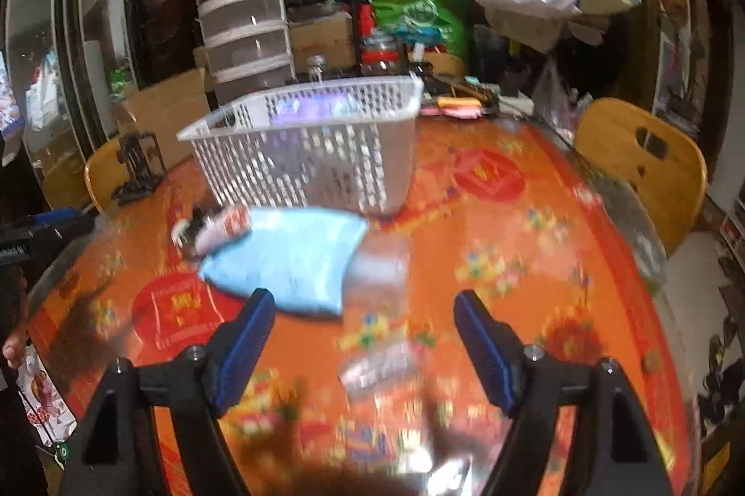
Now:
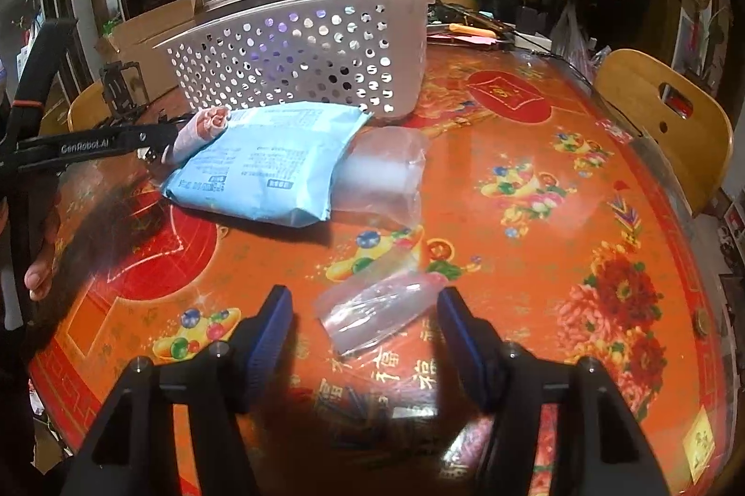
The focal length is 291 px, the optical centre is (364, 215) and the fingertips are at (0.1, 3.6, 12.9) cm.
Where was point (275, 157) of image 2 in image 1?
[298, 261]
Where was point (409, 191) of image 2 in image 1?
[399, 285]
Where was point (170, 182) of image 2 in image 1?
[206, 269]
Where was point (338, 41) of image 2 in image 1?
[341, 154]
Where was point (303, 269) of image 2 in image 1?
[324, 344]
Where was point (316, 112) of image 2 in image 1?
[328, 223]
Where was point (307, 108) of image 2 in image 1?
[320, 219]
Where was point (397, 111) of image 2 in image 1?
[390, 208]
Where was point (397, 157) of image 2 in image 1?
[390, 260]
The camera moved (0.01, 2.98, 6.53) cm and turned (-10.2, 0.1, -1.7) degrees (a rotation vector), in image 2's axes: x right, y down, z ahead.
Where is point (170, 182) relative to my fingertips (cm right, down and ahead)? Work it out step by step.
In image 1: (206, 269)
Lens distortion: too large to triangulate
Estimated depth ≈ 19.7 cm
Right of the camera ≈ -15.7 cm
Down from the camera ≈ -2.7 cm
From the fingertips = (right, down, depth) − fingertips = (-15.7, -2.7, 19.7) − (0.1, 3.6, 12.9) = (-15.8, -6.3, 6.8) cm
Between the fingers? no
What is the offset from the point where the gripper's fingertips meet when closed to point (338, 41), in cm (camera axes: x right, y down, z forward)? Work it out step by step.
In image 1: (341, 154)
Lens distortion: too large to triangulate
Estimated depth ≈ 19.9 cm
Right of the camera ≈ -2.0 cm
Down from the camera ≈ -13.7 cm
From the fingertips = (right, down, depth) − fingertips = (-2.0, -13.7, 19.9) − (0.1, 3.6, 12.9) = (-2.1, -17.3, 7.0) cm
Between the fingers? no
